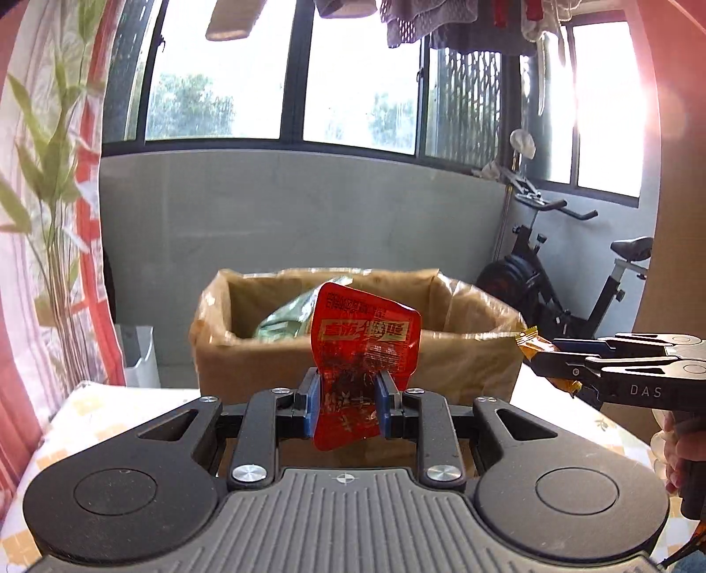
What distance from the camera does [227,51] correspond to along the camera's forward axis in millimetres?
1172

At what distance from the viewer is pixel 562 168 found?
1.573 meters

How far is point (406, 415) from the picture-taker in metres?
0.100

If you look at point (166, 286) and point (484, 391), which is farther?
point (166, 286)

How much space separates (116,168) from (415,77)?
1.623m

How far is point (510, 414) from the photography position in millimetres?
84

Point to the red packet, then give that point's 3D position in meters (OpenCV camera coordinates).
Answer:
[359,352], at (0.007, 0.025, 0.149)

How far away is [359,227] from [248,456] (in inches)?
61.51

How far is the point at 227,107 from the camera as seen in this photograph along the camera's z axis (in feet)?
4.213

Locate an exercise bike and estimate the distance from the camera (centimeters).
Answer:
(545, 280), 142.3 centimeters

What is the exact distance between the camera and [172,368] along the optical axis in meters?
1.402

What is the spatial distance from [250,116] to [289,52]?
39.9 centimetres

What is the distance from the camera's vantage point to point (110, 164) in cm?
104.3

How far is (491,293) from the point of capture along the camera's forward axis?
1.727 metres

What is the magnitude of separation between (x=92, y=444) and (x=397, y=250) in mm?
1578

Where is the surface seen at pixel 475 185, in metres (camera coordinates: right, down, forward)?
(0.764, -0.663, 1.748)

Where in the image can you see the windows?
(362, 79)

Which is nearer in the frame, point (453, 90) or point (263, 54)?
point (263, 54)

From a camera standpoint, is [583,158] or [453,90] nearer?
[583,158]

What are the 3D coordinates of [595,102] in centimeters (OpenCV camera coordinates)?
(144.2, -113.3, 123.1)
